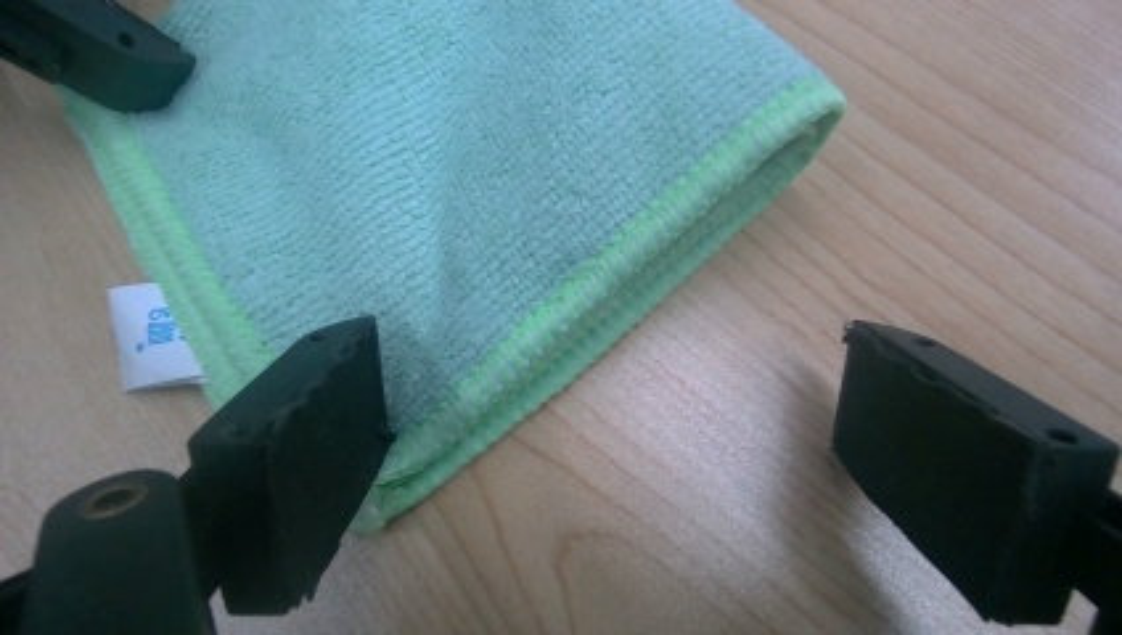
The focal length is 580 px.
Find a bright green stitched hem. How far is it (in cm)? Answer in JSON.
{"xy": [676, 234], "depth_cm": 9.8}
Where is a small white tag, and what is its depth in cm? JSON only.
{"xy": [154, 350], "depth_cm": 11.2}
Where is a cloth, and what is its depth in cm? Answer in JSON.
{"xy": [464, 168], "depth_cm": 10.5}
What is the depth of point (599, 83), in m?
0.101
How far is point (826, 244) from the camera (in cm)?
11.9
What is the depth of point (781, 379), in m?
0.109
